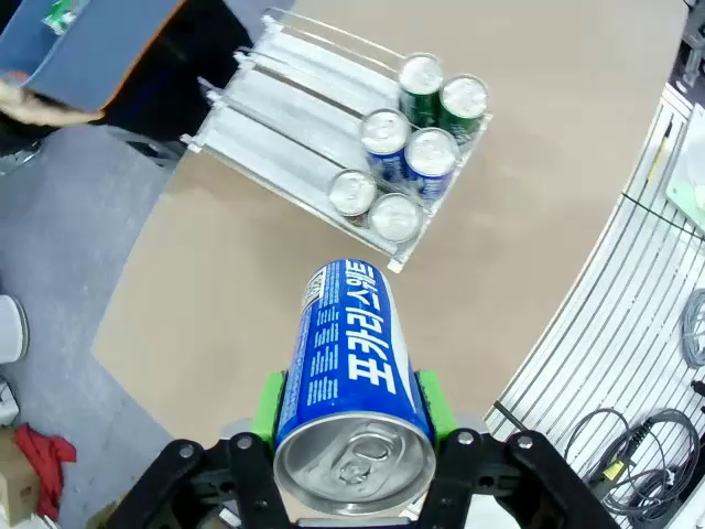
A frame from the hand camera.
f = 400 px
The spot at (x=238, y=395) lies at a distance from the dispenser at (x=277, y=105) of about 43.8 cm.
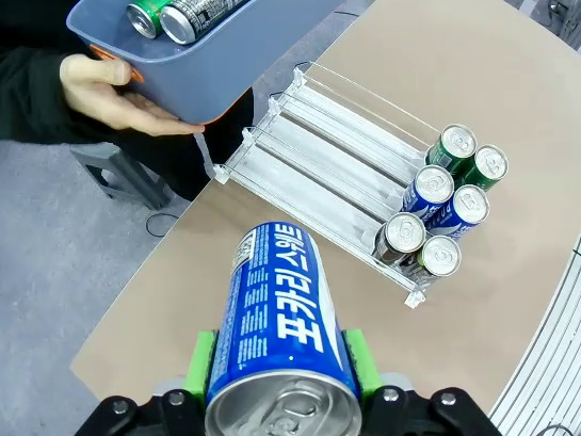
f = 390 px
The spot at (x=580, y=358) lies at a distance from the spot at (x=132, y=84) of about 94.7 cm.
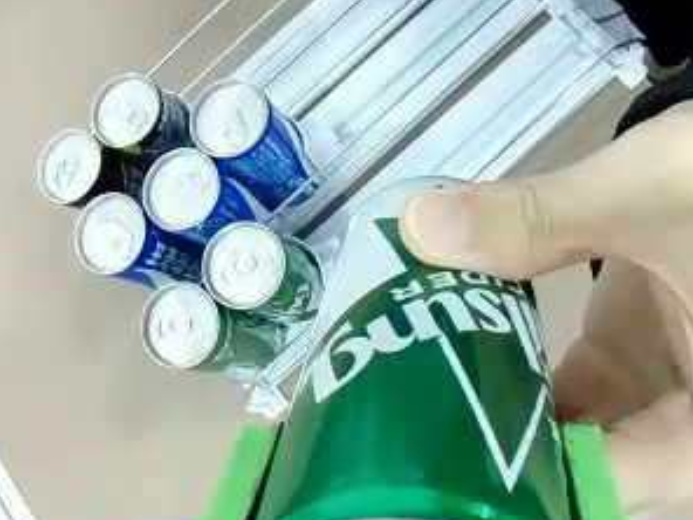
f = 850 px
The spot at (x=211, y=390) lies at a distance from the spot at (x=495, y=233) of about 48.6 cm.
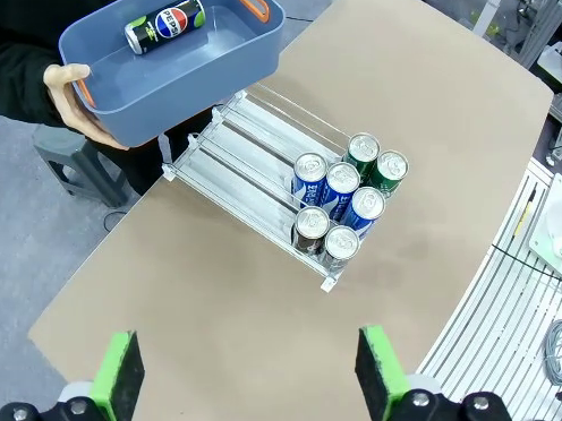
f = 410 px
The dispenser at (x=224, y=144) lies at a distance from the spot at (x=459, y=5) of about 216.7 cm.
